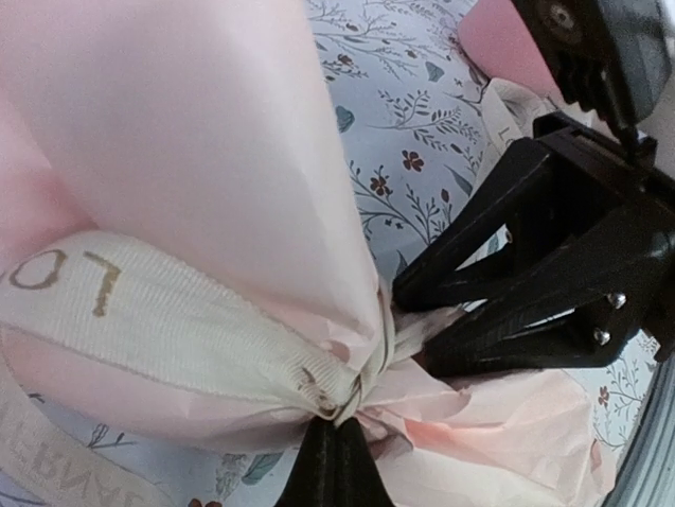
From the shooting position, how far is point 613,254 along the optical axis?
7.9 centimetres

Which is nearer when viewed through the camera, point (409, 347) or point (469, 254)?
point (409, 347)

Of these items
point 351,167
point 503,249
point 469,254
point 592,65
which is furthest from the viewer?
point 351,167

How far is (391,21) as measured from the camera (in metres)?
0.289

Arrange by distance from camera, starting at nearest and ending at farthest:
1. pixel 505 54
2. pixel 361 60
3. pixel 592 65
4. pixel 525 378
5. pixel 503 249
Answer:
pixel 592 65
pixel 525 378
pixel 503 249
pixel 361 60
pixel 505 54

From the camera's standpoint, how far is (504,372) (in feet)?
0.348

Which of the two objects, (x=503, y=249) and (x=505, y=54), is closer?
(x=503, y=249)

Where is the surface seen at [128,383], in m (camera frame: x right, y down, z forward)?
(-0.042, 0.026, 0.061)

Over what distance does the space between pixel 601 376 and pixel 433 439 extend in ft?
0.700

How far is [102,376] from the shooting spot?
0.199 feet

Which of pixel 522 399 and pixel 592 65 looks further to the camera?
pixel 522 399

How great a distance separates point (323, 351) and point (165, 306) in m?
0.035

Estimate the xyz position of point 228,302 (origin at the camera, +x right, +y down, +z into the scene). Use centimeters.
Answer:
(-2.1, 1.0, 6.9)

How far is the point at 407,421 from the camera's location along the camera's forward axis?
94mm

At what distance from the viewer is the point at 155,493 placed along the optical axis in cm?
9.9

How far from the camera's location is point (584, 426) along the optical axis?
0.116 metres

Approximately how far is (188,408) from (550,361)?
11.3 centimetres

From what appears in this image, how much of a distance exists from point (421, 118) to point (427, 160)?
4.0cm

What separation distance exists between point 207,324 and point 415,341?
0.062m

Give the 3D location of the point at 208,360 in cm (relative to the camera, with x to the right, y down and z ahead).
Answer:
(-2.6, 2.1, 6.7)

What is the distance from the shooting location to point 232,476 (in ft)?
0.371

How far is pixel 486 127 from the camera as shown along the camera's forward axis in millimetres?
269

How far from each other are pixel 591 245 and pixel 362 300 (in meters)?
0.068
